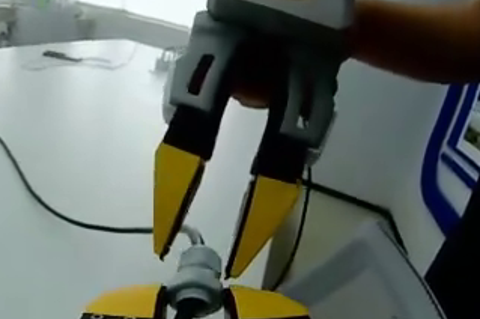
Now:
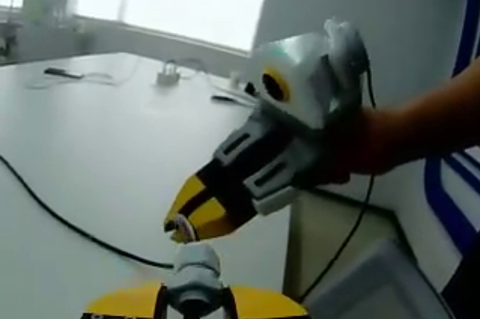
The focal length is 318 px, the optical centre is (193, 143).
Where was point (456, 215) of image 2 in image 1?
[451, 216]
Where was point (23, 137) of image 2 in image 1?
[17, 115]
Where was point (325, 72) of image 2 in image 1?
moved
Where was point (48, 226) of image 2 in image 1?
[35, 199]
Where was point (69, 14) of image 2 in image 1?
[72, 0]
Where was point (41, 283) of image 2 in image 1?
[22, 253]
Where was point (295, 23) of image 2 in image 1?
hidden
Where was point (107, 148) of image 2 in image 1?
[100, 128]
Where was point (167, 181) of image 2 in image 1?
hidden
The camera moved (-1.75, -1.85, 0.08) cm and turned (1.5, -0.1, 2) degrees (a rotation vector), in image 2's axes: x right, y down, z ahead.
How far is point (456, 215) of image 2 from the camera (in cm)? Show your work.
In image 1: (451, 216)
Lens distortion: too large to triangulate
Depth: about 136.5 cm
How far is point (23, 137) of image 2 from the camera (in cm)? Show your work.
In image 1: (17, 115)
Lens distortion: too large to triangulate
Depth: about 63.4 cm
